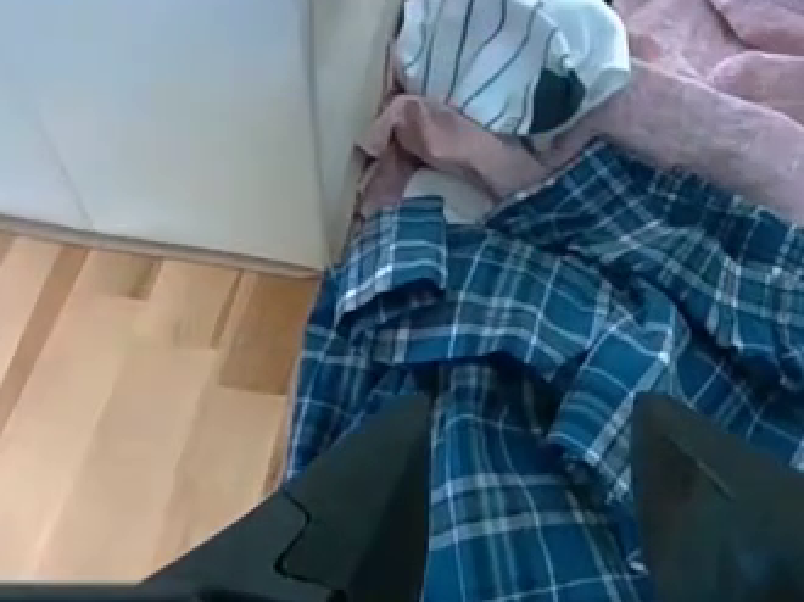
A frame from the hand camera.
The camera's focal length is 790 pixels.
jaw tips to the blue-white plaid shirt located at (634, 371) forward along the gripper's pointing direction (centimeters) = 22.5
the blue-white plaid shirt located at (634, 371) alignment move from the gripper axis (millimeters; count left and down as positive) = -63, 98
